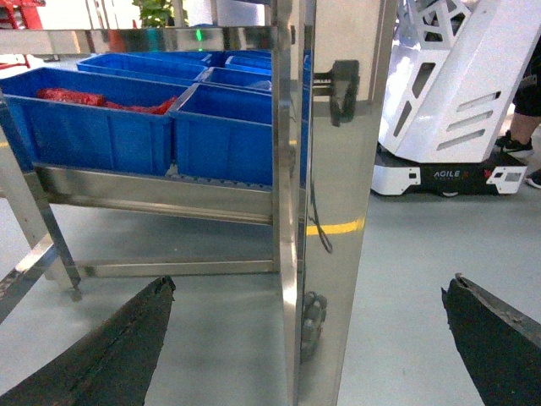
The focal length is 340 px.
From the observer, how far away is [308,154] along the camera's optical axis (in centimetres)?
17.9

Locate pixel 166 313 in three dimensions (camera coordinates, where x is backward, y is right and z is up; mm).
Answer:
(-100, -32, -31)

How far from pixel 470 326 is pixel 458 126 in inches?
53.99

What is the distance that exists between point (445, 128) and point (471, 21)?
36.3 centimetres

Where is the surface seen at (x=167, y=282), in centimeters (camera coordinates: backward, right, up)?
(-10.2, -3.3, -2.2)

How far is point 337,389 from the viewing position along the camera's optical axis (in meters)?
0.313

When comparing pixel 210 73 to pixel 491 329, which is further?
pixel 210 73

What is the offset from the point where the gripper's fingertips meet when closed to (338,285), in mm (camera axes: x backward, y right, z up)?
(-126, 34, -28)

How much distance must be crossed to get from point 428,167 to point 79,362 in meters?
1.410

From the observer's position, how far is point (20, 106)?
0.781m

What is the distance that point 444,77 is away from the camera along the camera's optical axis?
122.4 centimetres

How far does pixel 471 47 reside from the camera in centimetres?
116.0

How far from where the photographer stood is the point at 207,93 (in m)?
1.093

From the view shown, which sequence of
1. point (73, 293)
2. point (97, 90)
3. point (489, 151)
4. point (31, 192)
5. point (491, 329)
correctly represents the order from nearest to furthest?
point (491, 329)
point (31, 192)
point (73, 293)
point (97, 90)
point (489, 151)

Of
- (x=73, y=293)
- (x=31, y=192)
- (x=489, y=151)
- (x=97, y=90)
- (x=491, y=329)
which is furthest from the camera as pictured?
(x=489, y=151)

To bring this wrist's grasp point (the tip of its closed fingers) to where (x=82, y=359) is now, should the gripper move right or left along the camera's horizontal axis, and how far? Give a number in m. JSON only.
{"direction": "left", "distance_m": 0.048}

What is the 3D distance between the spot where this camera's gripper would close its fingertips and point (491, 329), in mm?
48

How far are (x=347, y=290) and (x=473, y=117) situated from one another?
128.8 cm

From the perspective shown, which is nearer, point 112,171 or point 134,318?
point 134,318

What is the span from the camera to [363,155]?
0.178 metres

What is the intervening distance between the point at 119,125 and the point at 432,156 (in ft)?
3.600

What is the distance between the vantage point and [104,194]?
869 millimetres

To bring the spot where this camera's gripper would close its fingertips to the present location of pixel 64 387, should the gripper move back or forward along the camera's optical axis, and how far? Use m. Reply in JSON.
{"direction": "back", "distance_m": 0.039}

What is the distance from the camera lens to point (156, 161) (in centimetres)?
87.8

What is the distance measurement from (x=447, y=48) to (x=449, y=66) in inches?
2.39

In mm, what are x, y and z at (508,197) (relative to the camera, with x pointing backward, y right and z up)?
(-1428, 998, 52)

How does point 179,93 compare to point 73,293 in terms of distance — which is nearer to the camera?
point 73,293
